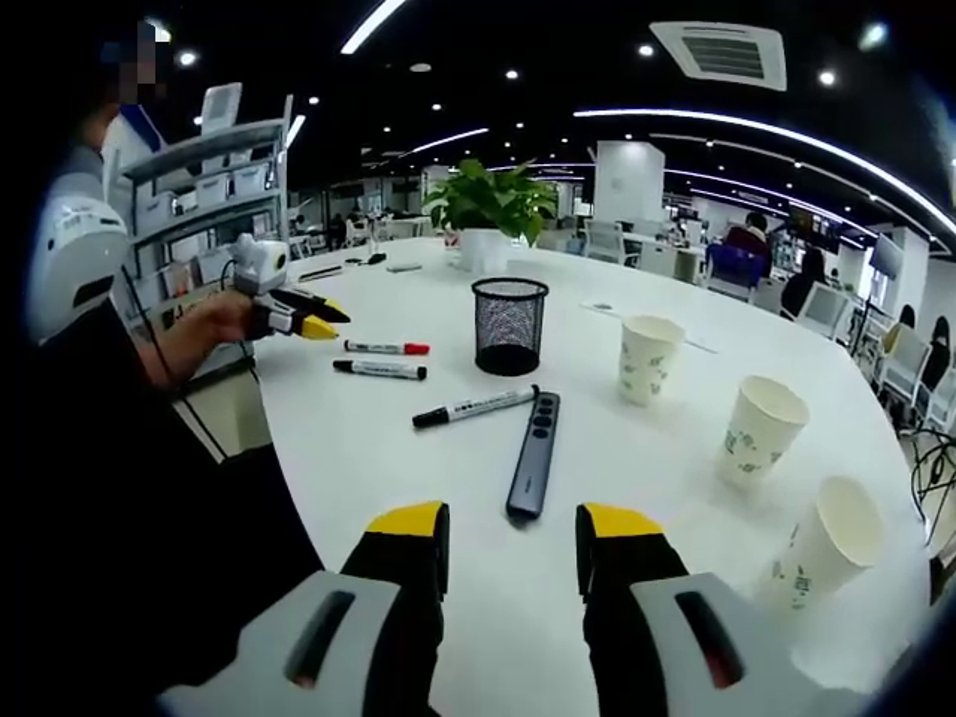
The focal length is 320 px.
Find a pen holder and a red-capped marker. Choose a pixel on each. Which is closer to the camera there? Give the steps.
Pen holder: at (510, 305), depth ≈ 33.3 cm
Red-capped marker: at (413, 350), depth ≈ 41.2 cm
Comparison: 33.3 < 41.2
Closer to the camera: pen holder
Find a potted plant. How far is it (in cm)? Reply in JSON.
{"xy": [493, 208], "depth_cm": 74.0}
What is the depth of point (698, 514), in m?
0.191
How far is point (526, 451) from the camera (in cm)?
24.2
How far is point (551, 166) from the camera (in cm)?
535.2
